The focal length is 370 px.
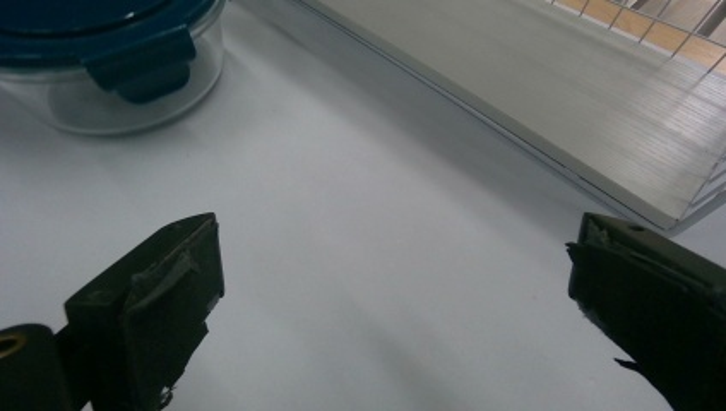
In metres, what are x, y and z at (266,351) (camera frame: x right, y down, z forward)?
(-0.042, 0.064, 0.162)

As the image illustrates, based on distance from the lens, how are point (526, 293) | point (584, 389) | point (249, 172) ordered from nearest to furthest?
1. point (584, 389)
2. point (526, 293)
3. point (249, 172)

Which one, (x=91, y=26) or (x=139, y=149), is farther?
(x=139, y=149)

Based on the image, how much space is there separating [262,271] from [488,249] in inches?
4.59

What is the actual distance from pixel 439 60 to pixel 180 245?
239mm

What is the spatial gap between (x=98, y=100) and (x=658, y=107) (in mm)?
349

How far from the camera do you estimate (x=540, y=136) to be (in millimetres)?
225

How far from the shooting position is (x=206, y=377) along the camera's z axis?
0.155 meters

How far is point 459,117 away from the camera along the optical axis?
0.252 m

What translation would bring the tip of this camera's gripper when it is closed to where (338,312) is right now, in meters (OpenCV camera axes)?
(-0.020, 0.043, 0.061)

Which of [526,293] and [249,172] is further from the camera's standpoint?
[249,172]

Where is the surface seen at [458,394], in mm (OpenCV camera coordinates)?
(40, 80, 156)

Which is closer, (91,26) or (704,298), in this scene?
(704,298)

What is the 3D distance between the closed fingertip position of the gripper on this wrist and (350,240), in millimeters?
85

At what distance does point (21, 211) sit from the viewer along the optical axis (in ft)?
0.643

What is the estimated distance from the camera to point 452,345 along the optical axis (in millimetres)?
167

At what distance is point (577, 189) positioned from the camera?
0.221 metres

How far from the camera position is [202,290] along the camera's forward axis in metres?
0.079

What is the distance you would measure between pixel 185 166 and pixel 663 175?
0.903ft

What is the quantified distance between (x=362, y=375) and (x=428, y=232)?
80 millimetres

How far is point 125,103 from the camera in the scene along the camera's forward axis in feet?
0.731

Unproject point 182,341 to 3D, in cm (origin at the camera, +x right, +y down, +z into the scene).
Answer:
(-3.5, 2.6, 7.1)

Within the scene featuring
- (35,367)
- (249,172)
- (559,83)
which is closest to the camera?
(35,367)

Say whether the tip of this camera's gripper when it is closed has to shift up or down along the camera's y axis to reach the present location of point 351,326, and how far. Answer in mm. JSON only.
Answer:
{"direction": "down", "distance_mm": 49}

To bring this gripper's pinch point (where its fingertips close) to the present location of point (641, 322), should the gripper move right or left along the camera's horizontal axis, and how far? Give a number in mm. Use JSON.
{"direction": "right", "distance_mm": 45}

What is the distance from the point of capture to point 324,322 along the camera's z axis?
0.559 ft

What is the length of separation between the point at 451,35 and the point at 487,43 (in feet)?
0.091
